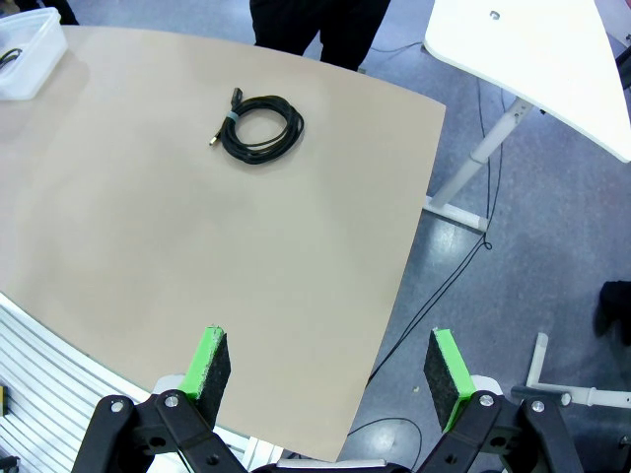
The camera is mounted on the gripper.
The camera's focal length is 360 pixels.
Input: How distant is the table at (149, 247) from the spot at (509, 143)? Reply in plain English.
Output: 176.2cm or so.
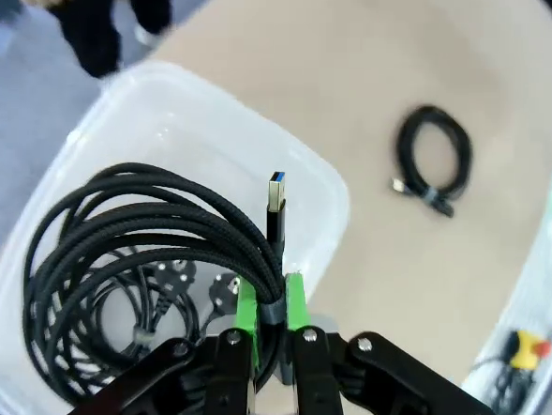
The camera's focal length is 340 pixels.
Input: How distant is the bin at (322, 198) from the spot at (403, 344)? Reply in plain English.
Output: 24.6cm or so.
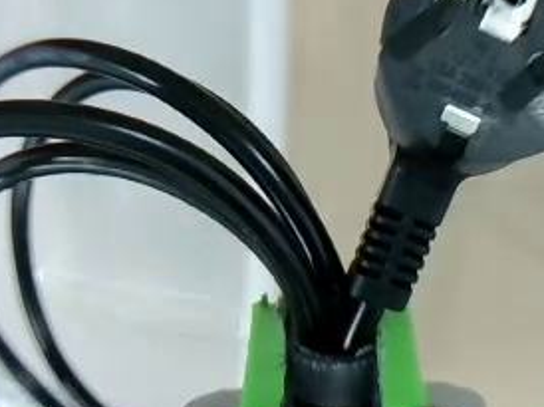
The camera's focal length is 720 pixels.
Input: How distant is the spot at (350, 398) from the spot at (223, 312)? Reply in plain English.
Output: 30.1cm or so.
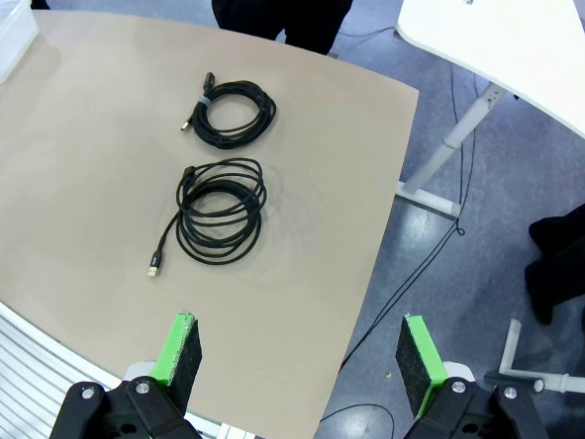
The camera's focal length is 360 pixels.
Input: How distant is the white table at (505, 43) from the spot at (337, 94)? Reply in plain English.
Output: 48.1cm or so.
